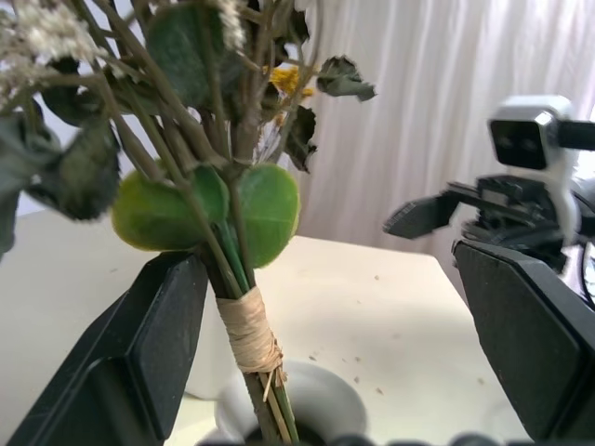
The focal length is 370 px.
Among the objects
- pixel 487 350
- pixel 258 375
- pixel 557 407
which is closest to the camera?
pixel 557 407

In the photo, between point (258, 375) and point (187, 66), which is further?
point (258, 375)

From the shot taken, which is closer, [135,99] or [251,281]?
[135,99]

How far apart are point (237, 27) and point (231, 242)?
5.1 cm

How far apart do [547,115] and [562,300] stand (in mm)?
211

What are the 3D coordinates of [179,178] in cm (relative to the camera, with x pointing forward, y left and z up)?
(8.8, 2.8, 1.1)

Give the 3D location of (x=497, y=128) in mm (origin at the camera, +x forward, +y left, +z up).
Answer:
(249, -138, 66)

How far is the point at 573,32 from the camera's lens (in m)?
1.10

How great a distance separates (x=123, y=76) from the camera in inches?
3.09

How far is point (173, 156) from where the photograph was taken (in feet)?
0.28

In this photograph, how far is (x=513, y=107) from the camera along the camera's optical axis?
0.806 ft

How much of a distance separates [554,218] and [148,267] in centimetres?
25.1

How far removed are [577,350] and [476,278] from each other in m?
0.04

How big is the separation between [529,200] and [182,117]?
237 mm

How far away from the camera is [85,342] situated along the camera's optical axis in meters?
0.06

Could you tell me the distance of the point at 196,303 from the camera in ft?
0.30

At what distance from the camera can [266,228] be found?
0.10m

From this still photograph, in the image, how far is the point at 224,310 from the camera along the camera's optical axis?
0.342ft

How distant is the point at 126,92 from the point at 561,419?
0.352ft

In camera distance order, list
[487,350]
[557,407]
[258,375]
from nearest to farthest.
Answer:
[557,407], [487,350], [258,375]

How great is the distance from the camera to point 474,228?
0.27 meters

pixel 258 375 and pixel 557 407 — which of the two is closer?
pixel 557 407

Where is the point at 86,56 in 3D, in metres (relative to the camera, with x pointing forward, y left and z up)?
(0.075, 0.044, 0.035)
